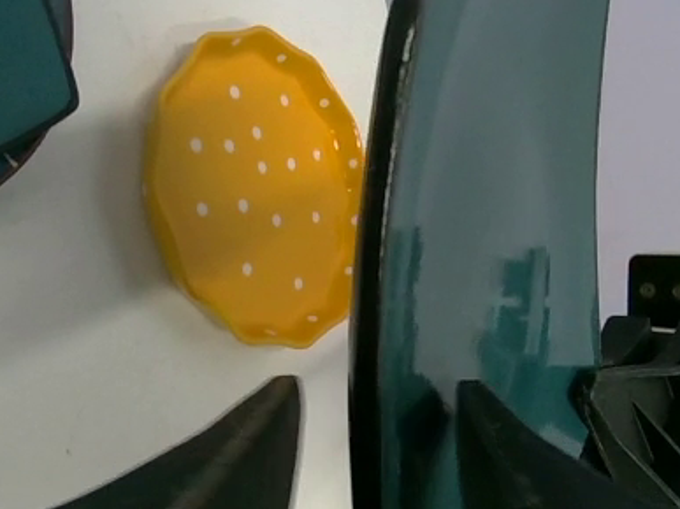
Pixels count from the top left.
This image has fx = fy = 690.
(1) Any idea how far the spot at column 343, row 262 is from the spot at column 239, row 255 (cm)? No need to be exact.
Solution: ~10 cm
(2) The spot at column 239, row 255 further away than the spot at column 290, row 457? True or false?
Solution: True
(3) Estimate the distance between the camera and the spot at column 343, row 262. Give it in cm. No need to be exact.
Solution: ~49 cm
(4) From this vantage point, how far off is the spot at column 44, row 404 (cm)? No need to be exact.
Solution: ~32 cm
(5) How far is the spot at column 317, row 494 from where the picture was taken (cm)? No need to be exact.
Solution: ~46 cm
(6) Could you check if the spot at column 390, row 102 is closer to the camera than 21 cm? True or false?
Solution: True
